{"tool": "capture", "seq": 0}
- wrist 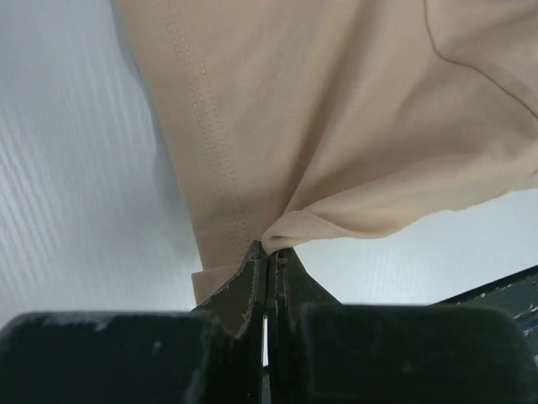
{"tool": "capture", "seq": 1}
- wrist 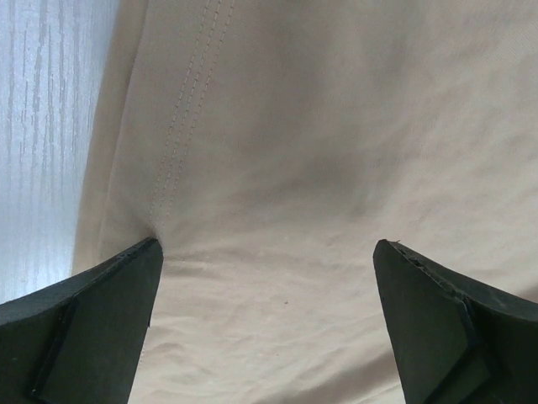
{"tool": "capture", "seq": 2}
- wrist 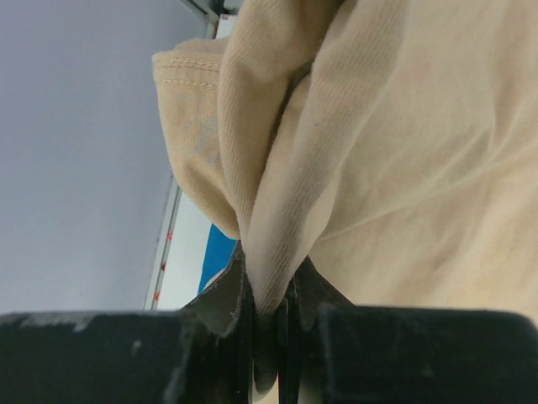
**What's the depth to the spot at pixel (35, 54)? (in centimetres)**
approximately 27.8 cm

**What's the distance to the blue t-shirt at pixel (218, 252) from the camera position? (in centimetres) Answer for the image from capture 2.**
approximately 30.3 cm

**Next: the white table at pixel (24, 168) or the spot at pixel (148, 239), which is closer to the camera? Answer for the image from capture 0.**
the white table at pixel (24, 168)

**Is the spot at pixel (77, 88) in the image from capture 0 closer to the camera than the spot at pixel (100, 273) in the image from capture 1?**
nope

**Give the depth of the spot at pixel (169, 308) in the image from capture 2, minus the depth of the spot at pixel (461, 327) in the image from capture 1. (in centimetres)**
31.7 cm

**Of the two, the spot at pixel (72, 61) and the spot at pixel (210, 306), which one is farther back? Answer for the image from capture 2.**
the spot at pixel (72, 61)

